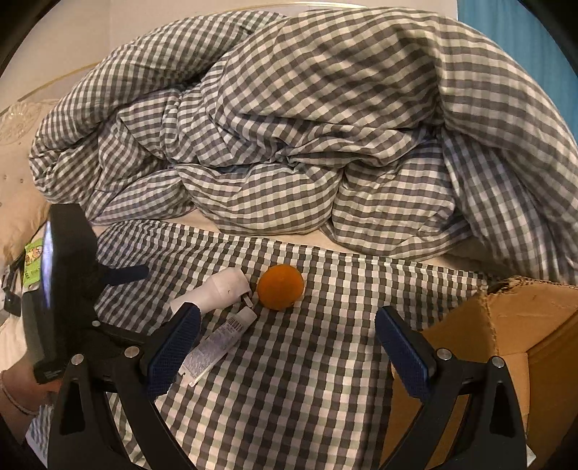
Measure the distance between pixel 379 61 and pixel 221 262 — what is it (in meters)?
0.313

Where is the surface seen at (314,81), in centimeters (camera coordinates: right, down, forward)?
(2.7, -17.3, 19.4)

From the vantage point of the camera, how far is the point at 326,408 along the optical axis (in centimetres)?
17.7

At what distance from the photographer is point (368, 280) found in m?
0.275

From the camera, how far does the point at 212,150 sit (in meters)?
0.309

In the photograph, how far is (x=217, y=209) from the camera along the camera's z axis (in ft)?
1.056

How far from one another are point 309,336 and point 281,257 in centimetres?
11.9

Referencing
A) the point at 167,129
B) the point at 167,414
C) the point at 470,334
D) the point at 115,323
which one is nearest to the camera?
the point at 470,334

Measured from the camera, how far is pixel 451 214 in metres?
0.237

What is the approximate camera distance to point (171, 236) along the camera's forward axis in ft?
1.129

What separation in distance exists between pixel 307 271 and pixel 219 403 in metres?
0.196

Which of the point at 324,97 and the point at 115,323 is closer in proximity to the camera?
the point at 324,97

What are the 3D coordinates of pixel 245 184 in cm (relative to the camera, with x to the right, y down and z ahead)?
(-6.6, -8.7, 32.3)

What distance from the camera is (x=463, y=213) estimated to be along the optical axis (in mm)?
215

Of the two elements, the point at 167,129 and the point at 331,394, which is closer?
the point at 331,394

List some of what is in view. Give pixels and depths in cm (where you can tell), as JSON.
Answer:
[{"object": "green packet", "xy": [32, 260]}, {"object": "bunched grey checked duvet", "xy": [307, 126], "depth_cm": 24.0}, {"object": "beige headboard", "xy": [14, 173]}, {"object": "box", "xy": [506, 336]}]

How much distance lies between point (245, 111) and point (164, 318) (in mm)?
279

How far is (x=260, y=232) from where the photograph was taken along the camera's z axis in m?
0.338
